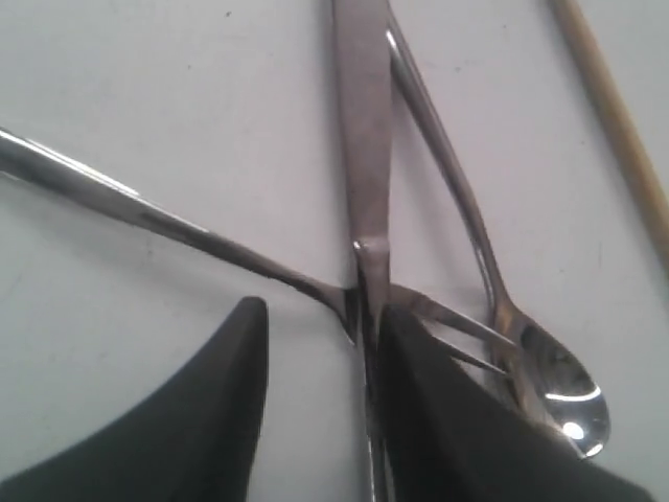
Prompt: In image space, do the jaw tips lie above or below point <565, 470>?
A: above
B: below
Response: A

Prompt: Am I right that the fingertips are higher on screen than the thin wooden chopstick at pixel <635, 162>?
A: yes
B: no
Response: B

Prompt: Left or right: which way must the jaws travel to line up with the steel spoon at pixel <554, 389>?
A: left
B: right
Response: B

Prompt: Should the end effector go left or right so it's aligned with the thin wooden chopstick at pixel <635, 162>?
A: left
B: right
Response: B

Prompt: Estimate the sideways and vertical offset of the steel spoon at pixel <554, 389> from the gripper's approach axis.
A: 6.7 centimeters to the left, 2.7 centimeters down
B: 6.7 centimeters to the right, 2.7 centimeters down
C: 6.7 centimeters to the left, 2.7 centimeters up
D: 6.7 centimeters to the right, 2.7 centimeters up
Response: B

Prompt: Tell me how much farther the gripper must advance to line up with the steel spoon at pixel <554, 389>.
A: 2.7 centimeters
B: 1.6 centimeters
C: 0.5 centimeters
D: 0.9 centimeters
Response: A

